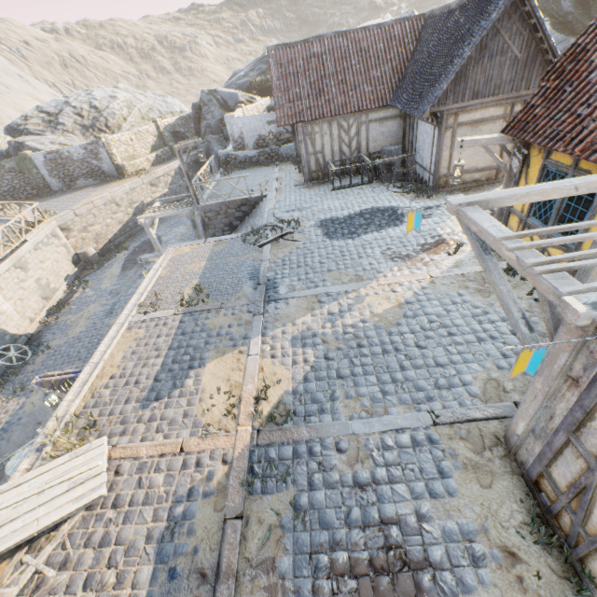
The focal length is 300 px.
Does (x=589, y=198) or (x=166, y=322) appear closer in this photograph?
(x=589, y=198)

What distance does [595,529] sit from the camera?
3180 mm

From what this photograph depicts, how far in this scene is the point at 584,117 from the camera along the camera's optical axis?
595 centimetres

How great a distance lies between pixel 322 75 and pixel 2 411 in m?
19.8

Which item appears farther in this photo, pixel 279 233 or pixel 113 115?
pixel 113 115

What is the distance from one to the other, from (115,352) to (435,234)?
10303 millimetres

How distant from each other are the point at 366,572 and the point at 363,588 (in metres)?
0.16

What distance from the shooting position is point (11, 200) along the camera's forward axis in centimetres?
2491

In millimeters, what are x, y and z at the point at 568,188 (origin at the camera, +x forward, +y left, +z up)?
(4859, -4396, 1784)

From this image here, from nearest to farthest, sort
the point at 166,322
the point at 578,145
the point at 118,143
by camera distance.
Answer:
the point at 578,145
the point at 166,322
the point at 118,143

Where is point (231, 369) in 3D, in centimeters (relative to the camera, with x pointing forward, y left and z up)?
(681, 152, -163)

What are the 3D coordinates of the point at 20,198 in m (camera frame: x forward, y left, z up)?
(25.02, 23.33, 8.40)

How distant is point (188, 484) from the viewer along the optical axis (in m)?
5.01

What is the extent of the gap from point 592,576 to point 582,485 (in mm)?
1043

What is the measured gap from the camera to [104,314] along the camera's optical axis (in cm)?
1545

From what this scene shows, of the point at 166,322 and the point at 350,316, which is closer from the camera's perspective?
the point at 350,316

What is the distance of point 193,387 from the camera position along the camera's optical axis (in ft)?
21.6

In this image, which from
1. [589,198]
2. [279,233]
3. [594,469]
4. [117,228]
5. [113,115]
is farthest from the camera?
[113,115]

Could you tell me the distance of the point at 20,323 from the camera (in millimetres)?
14594

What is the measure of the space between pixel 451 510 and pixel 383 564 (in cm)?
117

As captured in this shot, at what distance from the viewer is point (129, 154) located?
85.2 ft

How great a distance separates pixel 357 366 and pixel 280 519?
3055 mm

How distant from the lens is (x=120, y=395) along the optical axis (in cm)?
677
